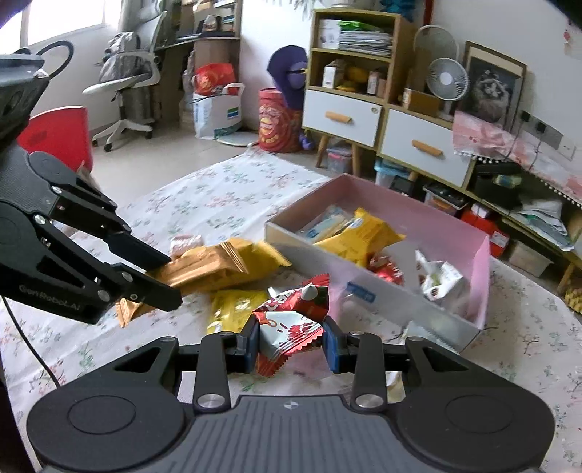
**Question:** Estimate the camera's range to the red-and-white packet at (289, 329).
A: 13 cm
B: 7 cm
**Answer:** A

**Question:** Estimate the camera's range to point (146, 112).
A: 184 cm
B: 367 cm
C: 260 cm
**Answer:** A

**Question:** Estimate the camera's range to point (117, 65).
A: 191 cm
B: 122 cm
**Answer:** B

**Question:** Estimate the camera's range to point (255, 74).
A: 43 cm
B: 79 cm
C: 24 cm
D: 145 cm
**Answer:** D

**Question:** Estimate the camera's range to point (183, 333).
A: 33 cm
B: 23 cm
**Answer:** B

**Question:** Estimate the camera's range to point (423, 113).
A: 83 cm
B: 163 cm
**Answer:** A

**Question:** Determine the distance from point (146, 112) to the red-and-white packet at (289, 329).
A: 389 cm
B: 247 cm
**Answer:** B

**Question:** am i right that point (407, 231) is further from camera than point (170, 315)
A: Yes
B: No
**Answer:** A

